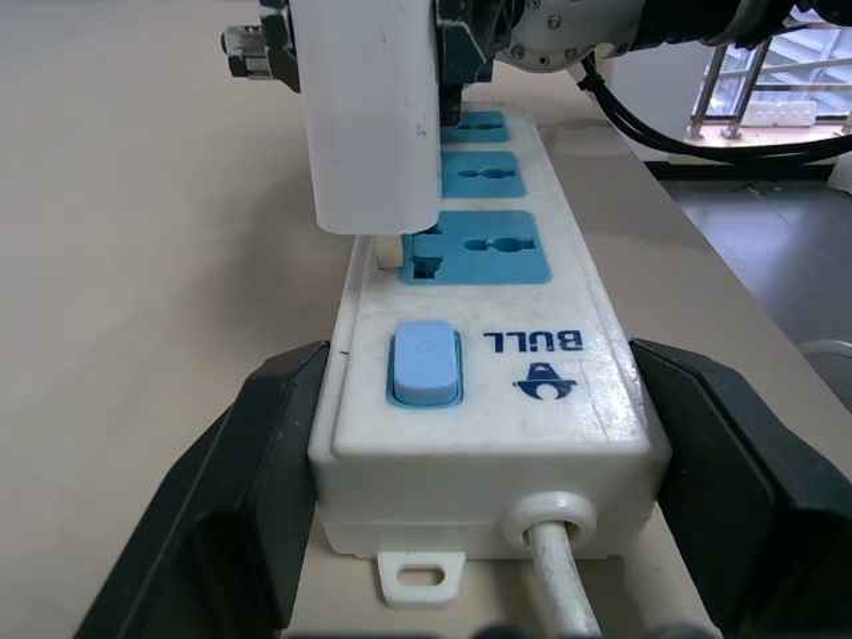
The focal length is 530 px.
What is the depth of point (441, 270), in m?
0.117
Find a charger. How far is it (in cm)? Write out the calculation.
Position in the image: (369, 121)
Endpoints: (305, 120), (439, 111)
Size in the image = sqrt((439 - 305)^2 + (120 - 111)^2) = 134 px
True size ≈ 2.2 cm
Depth = focal length * true size / size in the image = 530 * 2.2 / 134 = 8.7 cm
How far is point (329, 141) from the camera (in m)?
0.083
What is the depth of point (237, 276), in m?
0.165
